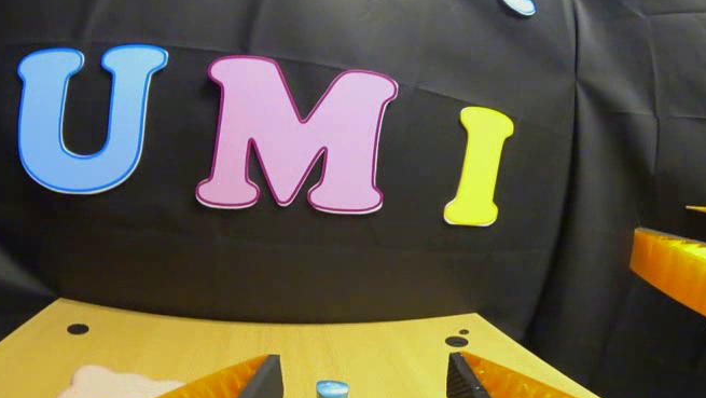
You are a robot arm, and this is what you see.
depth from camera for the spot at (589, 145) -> 81.7 cm
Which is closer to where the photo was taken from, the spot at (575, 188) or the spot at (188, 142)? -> the spot at (188, 142)
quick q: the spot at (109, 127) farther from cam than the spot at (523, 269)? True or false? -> false
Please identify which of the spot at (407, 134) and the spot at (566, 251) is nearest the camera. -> the spot at (407, 134)
